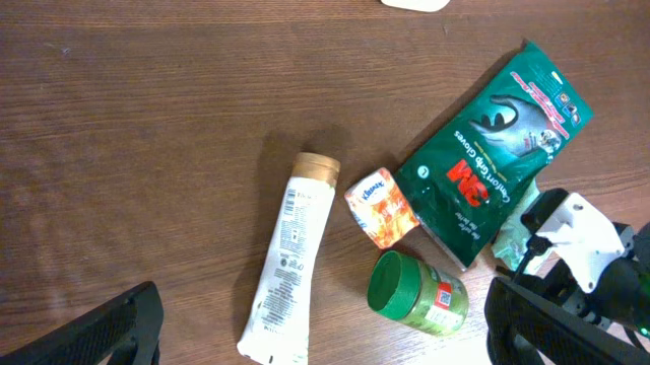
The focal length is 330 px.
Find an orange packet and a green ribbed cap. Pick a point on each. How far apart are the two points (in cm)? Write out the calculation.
Orange packet: pixel (382, 212), depth ≈ 35.2 cm
Green ribbed cap: pixel (393, 288), depth ≈ 31.6 cm
Difference in the image plane ≈ 7.0 cm
Depth difference = 35.2 - 31.6 = 3.6 cm
Distance = sqrt(difference in the image plane^2 + depth difference^2) = sqrt(7.0^2 + 3.6^2) = 7.9 cm
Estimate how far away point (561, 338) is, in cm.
6.7
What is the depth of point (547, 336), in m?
0.070
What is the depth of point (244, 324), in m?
0.335
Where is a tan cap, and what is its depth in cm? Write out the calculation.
Position in the image: (315, 166)
Edge pixels: (294, 162), (337, 173)
Apparent size = sqrt((337 - 294)^2 + (173 - 162)^2) = 44 px
Actual size ≈ 4.5 cm
Depth = focal length * actual size / apparent size = 330 * 4.5 / 44 = 33.8 cm
